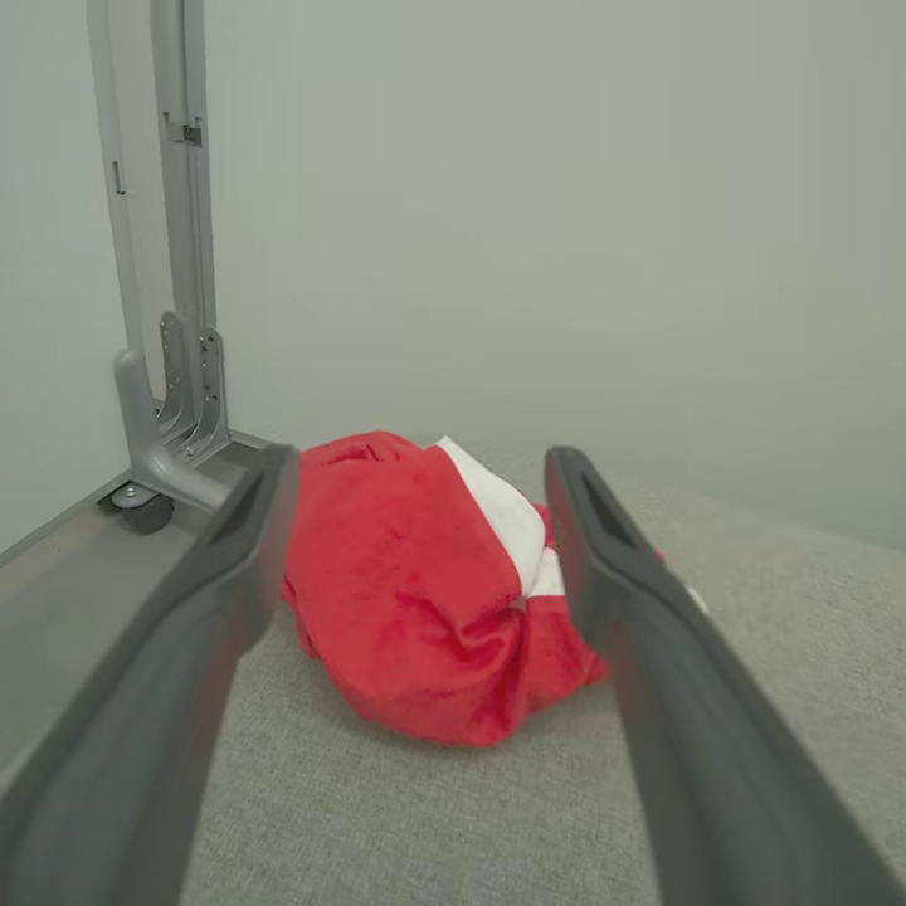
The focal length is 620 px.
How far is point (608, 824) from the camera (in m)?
0.212
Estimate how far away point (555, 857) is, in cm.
20.2
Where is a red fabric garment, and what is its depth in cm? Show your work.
Pixel: (449, 658)
Edge pixels: (325, 667), (496, 532)
Size in the image = √((496 - 325)² + (667 - 532)²) = 218 px
True size ≈ 8.5 cm
Distance = focal length · true size / size in the image = 620 · 8.5 / 218 = 24.2 cm
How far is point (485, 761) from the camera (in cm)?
22.9
